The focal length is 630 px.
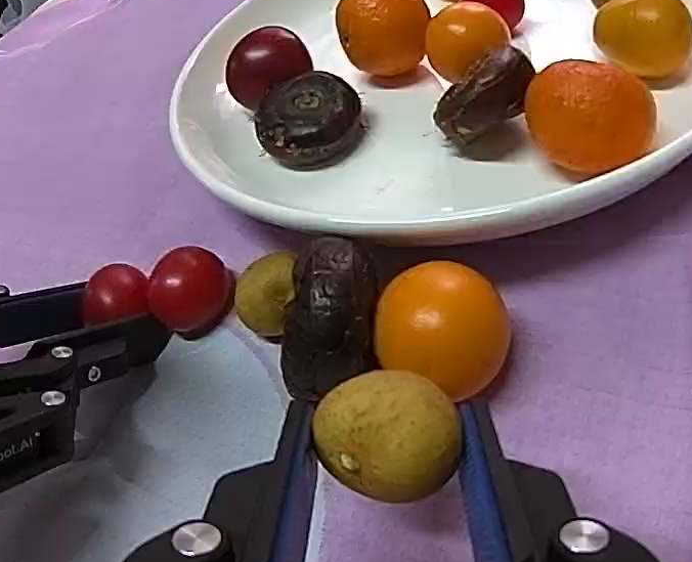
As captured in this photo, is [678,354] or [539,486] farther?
[678,354]

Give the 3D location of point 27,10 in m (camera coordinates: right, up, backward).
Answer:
(-0.664, 0.542, -1.088)

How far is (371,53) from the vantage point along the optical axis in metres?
0.256

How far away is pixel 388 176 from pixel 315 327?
88 millimetres

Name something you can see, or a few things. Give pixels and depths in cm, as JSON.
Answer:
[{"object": "orange", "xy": [442, 330], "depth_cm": 15.5}, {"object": "yellow-green fruit", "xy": [388, 434], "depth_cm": 11.5}]

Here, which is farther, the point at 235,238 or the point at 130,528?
the point at 235,238

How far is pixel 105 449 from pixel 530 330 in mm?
144

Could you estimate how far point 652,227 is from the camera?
0.184 metres

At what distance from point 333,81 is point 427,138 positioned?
4.5cm

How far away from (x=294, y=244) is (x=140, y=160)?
123mm

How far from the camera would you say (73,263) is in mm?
269

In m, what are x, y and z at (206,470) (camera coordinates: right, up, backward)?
(-0.043, -0.057, -0.182)

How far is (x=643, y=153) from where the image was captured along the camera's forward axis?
18.3cm

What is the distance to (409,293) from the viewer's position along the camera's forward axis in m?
0.162

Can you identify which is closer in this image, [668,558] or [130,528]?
[668,558]

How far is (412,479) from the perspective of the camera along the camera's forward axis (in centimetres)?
11.4

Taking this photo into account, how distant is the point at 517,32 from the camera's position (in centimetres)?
27.3

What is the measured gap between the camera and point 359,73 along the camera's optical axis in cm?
28.6
